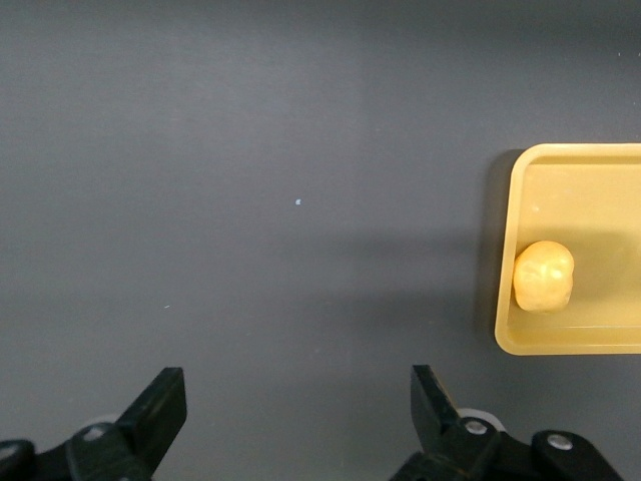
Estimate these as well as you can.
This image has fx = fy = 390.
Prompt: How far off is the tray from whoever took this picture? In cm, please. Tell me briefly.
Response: About 47.5 centimetres.

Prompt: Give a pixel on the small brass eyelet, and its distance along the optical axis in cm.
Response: I can't spot any small brass eyelet.

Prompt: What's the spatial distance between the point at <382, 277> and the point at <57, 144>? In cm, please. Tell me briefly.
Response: Roughly 42.0 centimetres.

